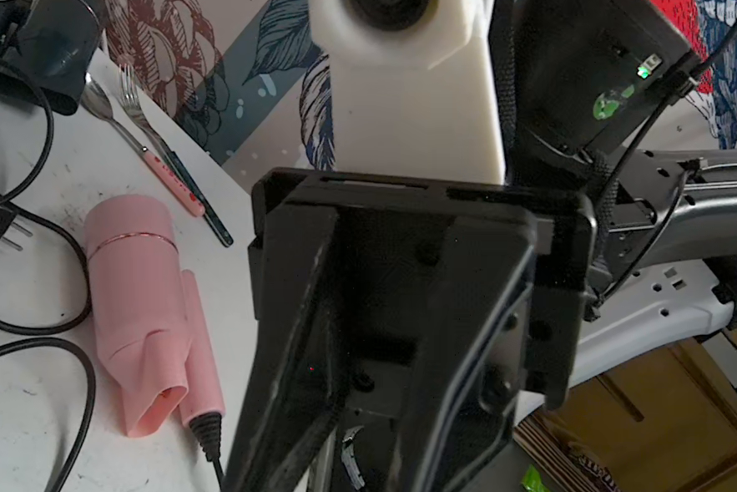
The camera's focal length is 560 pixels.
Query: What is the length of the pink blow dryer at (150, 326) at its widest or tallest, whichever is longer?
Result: Approximately 155 mm
